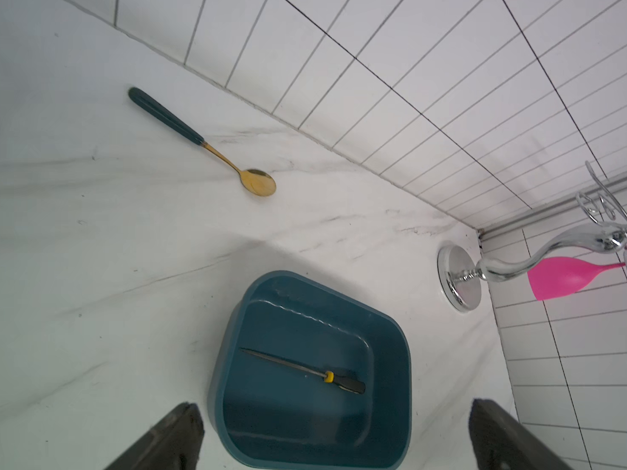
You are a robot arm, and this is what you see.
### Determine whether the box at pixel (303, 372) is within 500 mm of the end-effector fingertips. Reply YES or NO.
YES

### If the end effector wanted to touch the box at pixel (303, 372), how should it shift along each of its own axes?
28 mm left, then 197 mm down, then 190 mm forward

